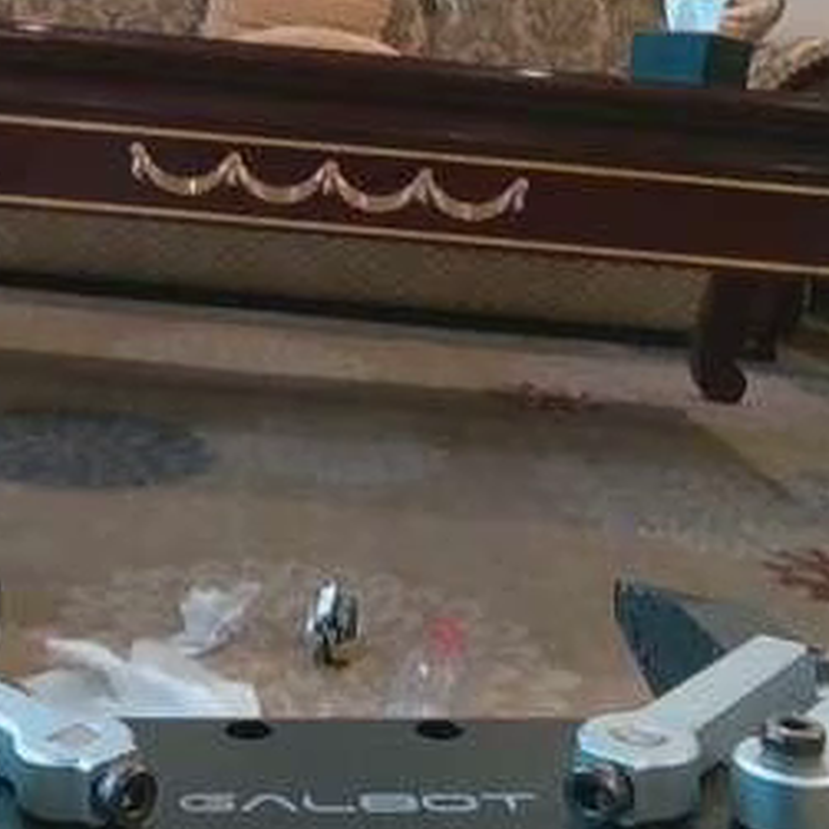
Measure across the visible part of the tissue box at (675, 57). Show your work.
Physical span ~ 16.2 cm
Opposite edges: (633, 55), (748, 61)
Span in the image = sqrt((748 - 633)**2 + (61 - 55)**2) = 115 px
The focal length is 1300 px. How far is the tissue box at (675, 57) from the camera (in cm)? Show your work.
Distance from the camera = focal length * physical span / span in the image = 1300 * 16.2 / 115 = 183.1 cm
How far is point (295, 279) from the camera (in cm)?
273.3
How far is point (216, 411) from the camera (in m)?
1.879
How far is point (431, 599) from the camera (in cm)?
123.3
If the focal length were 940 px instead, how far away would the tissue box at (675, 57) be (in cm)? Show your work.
Distance from the camera = focal length * physical span / span in the image = 940 * 16.2 / 115 = 132.4 cm
